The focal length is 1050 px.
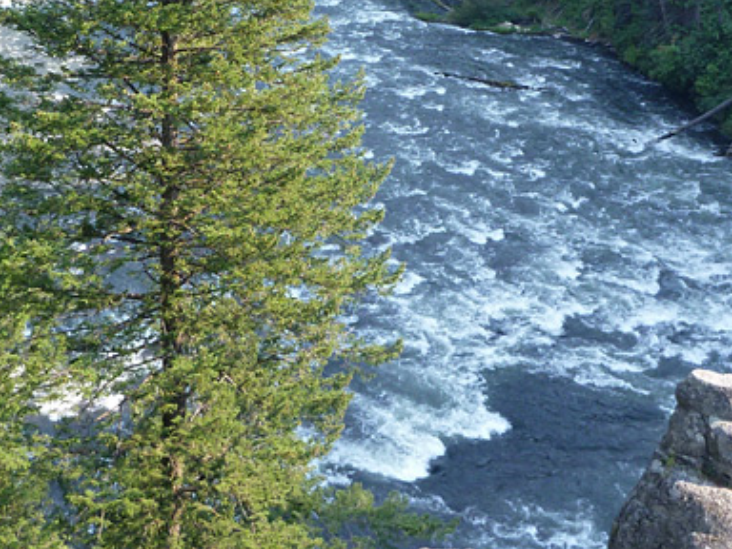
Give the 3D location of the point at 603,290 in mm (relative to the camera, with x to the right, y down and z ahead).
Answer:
(6971, 397, 31751)

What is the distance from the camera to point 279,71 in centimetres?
1406

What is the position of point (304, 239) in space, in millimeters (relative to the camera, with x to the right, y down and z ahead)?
(-864, -505, 14548)

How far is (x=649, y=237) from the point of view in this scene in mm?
34532

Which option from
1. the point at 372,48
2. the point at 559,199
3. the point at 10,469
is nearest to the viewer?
the point at 10,469

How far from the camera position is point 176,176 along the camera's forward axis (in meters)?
13.5

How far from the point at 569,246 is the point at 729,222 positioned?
6171 mm

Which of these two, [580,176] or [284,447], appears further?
[580,176]

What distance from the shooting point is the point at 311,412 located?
14.9 m

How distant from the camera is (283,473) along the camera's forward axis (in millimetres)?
14528

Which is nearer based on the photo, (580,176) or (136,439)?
(136,439)

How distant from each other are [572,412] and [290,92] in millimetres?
15142

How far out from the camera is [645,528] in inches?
615

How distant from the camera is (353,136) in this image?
48.9ft

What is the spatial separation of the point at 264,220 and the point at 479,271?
19231 millimetres

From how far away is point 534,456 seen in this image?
25044 millimetres

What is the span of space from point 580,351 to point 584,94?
20300mm

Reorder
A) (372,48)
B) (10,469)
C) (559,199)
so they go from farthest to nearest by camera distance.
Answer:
1. (372,48)
2. (559,199)
3. (10,469)

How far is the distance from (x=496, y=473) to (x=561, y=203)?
14.2 meters

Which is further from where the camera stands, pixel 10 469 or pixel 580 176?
pixel 580 176

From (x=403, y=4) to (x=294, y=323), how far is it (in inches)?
1786

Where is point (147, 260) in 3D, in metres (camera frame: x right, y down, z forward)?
(-3.03, -0.21, 14.52)

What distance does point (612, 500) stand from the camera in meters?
23.8
